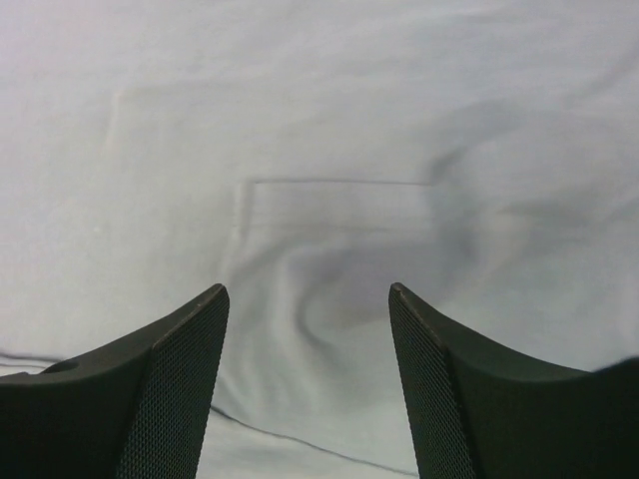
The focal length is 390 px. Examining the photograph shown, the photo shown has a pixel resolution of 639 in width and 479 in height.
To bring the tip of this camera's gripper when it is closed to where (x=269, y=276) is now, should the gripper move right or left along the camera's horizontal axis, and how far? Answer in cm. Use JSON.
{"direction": "left", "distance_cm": 2.3}

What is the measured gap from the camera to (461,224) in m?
0.19

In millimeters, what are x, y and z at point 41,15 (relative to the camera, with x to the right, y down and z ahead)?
(-158, -128, 219)

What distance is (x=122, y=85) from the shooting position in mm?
215

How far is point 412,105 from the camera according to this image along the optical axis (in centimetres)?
19.2

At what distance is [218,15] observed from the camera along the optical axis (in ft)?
0.67

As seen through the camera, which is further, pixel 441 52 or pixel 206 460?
pixel 206 460

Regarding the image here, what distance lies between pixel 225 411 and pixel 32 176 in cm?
18.0

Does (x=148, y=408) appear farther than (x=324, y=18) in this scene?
No

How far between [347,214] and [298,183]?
31 millimetres

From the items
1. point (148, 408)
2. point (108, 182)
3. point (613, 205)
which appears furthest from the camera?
point (108, 182)

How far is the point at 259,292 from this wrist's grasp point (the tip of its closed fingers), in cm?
7.2

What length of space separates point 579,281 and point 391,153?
0.362ft

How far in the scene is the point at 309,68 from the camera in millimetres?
198

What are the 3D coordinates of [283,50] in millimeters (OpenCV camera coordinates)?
(-20, -98, 200)

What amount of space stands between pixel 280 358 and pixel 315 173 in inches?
4.05

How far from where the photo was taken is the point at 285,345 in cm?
21.5

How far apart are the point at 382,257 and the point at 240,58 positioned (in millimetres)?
128

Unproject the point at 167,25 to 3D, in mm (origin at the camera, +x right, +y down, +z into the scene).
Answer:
(-83, -116, 208)

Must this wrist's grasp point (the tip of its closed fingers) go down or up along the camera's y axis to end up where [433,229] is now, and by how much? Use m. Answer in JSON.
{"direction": "up", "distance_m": 0.026}

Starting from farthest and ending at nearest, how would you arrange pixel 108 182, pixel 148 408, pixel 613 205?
pixel 108 182
pixel 613 205
pixel 148 408

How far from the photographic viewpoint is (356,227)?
0.665ft

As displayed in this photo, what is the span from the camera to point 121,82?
0.21 meters

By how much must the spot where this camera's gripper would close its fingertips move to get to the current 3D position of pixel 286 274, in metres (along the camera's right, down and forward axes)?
(-0.013, -0.002, 0.062)

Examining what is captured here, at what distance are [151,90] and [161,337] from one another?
0.17 metres

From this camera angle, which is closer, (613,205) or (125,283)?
(613,205)

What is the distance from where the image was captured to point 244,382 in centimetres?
22.1
